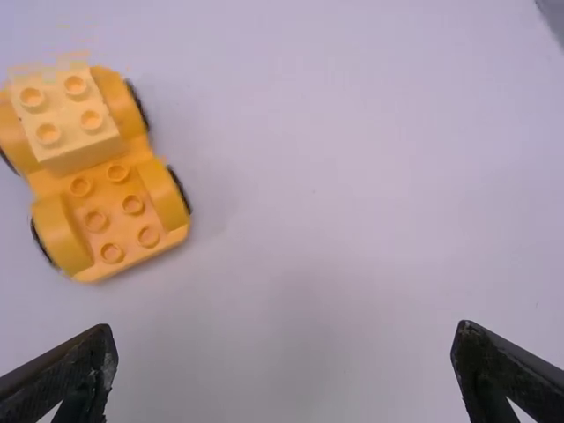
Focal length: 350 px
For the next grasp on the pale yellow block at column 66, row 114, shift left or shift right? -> Left.
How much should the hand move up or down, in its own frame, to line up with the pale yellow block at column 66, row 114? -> Up 4.9 centimetres.
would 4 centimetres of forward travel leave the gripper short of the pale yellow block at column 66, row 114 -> Yep.
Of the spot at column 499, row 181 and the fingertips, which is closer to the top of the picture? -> The spot at column 499, row 181.
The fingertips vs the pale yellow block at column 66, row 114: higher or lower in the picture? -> Lower.
